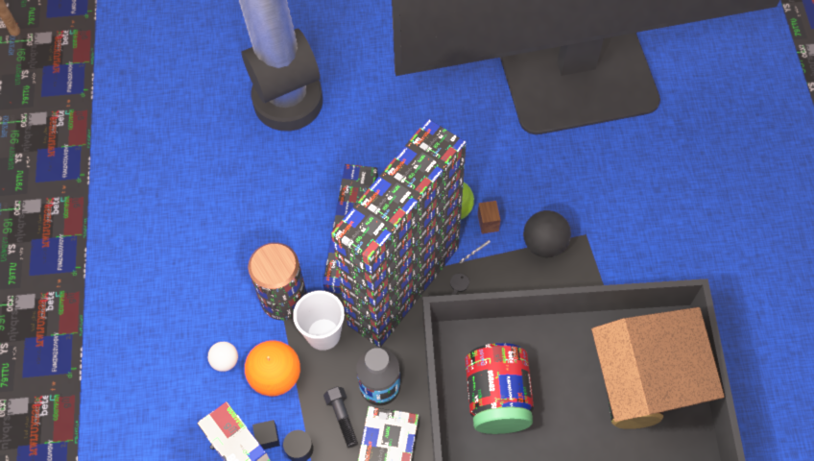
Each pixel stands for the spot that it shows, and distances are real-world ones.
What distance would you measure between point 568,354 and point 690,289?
0.185 metres

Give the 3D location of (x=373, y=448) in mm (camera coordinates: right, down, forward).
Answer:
(-43, 281, 1347)

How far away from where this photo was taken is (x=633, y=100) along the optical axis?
62.73 inches

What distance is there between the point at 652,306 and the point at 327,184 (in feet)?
1.634

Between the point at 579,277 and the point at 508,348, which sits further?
the point at 579,277

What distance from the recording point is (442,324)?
4.745 feet

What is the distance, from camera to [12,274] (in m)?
2.494

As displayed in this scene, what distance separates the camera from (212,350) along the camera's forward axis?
4.592ft

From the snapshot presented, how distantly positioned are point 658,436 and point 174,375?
0.652 meters

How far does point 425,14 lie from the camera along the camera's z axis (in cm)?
139.2

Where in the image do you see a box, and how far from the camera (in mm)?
[401, 232], 1215 mm

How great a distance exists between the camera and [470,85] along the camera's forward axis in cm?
162.1

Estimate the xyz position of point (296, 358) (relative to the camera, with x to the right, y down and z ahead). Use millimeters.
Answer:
(-146, 169, 1380)

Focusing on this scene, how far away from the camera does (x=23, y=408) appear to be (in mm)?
2349

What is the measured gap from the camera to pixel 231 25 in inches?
66.02

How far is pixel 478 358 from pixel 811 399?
0.454 meters

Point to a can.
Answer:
(276, 279)

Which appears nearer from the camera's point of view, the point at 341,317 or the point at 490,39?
the point at 341,317

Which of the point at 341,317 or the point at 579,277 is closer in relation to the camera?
the point at 341,317
